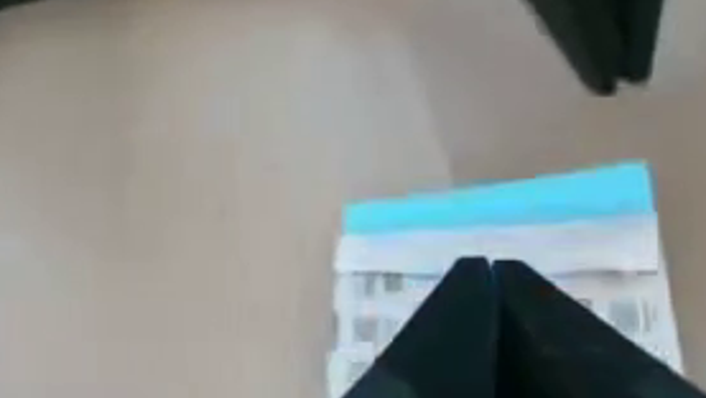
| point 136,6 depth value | 12.1in. |
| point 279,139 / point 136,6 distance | 3.8in. |
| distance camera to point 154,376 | 8.3in. |
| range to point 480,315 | 3.4in. |
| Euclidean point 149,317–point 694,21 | 7.1in. |
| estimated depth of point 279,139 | 9.9in. |
